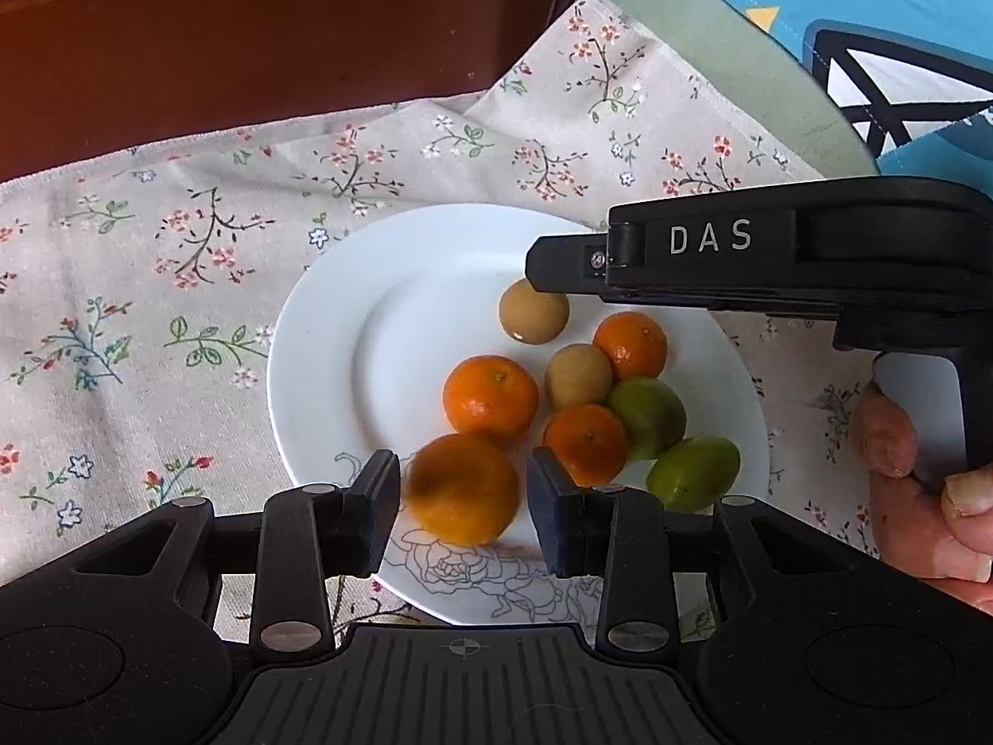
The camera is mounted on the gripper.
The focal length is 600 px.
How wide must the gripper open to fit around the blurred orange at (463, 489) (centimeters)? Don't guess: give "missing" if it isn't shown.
3.6 cm
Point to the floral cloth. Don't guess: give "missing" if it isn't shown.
(68, 265)
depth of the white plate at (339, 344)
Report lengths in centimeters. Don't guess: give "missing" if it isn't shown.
22.3 cm
